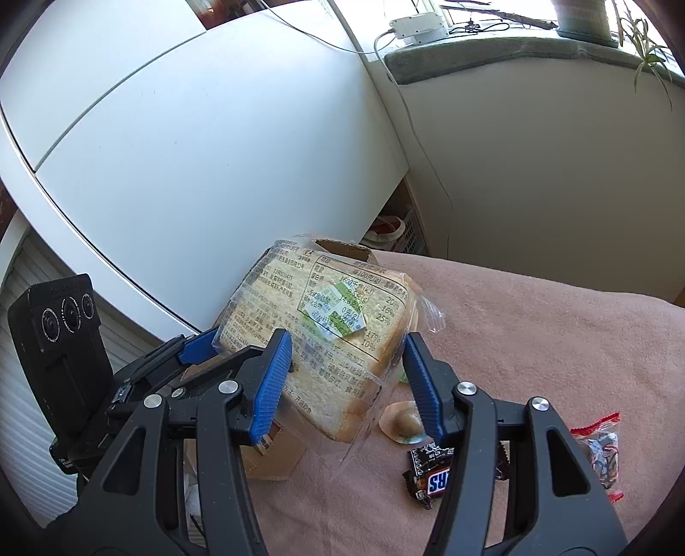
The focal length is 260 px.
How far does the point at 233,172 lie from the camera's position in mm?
339

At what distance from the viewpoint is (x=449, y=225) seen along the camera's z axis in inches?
28.87

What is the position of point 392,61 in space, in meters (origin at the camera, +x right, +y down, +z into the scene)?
(0.106, -0.451, 0.432)

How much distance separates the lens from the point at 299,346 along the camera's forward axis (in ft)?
0.359

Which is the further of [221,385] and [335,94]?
[335,94]

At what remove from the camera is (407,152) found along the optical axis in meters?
0.628

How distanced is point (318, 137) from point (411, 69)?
264 millimetres

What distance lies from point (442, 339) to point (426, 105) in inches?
19.99

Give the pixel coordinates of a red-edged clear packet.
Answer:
(600, 453)

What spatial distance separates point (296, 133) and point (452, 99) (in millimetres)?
336

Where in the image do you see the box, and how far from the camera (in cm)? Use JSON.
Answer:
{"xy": [343, 247], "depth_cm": 28.9}

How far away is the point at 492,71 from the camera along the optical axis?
33.3 cm

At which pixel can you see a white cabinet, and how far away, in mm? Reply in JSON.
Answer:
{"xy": [171, 170], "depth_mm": 271}

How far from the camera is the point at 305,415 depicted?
0.315 ft

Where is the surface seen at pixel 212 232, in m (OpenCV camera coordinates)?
(-0.185, -0.051, 0.336)

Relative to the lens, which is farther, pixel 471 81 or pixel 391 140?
pixel 391 140

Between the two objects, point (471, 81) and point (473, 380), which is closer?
point (473, 380)

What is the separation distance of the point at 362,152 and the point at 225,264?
0.371m

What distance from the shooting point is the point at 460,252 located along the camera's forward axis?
77.8cm

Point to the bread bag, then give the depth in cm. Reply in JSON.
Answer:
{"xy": [326, 338], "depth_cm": 10.4}

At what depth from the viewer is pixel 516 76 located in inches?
12.18
